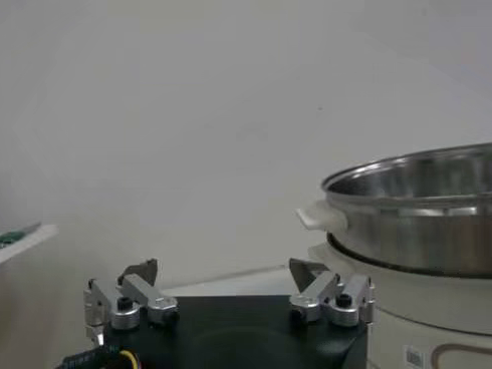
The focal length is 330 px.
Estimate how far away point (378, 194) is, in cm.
50.9
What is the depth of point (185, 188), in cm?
72.4
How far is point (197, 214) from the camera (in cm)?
73.0
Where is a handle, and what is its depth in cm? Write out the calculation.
Pixel: (320, 217)
Endpoints: (298, 216), (345, 216)
Apparent size = 345 - 298 = 47 px
Actual size ≈ 5.7 cm
Depth = focal length * actual size / apparent size = 330 * 5.7 / 47 = 40.0 cm
